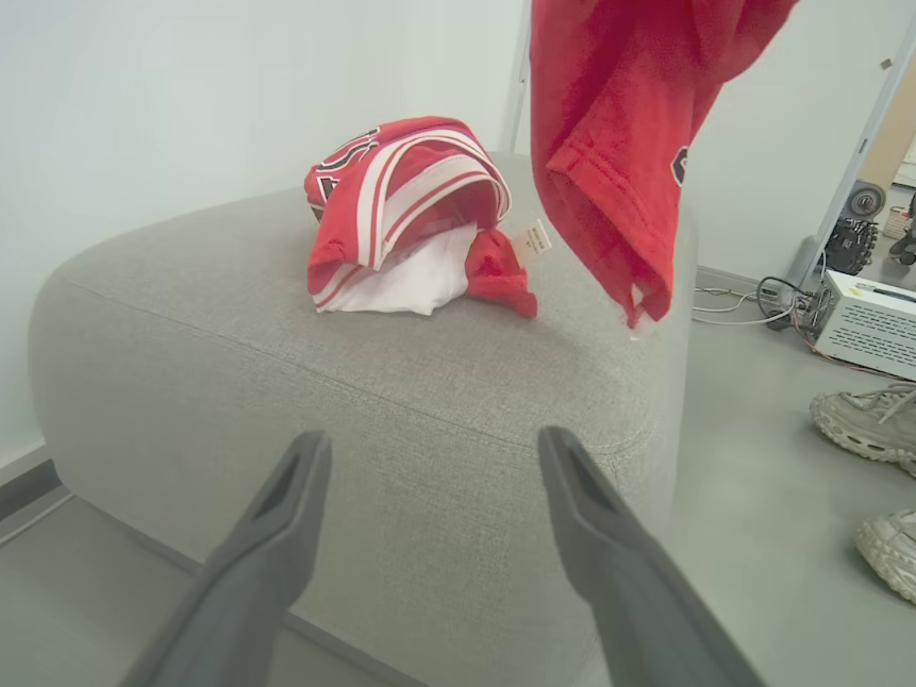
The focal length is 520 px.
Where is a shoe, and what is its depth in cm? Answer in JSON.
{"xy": [890, 423], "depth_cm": 84.0}
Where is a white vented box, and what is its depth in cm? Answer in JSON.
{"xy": [871, 312], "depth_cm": 107.7}
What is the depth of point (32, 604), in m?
0.505
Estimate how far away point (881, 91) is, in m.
1.035
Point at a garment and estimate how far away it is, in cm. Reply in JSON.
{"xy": [407, 184], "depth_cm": 34.4}
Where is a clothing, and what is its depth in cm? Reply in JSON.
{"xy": [635, 60], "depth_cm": 23.1}
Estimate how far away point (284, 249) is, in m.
0.426
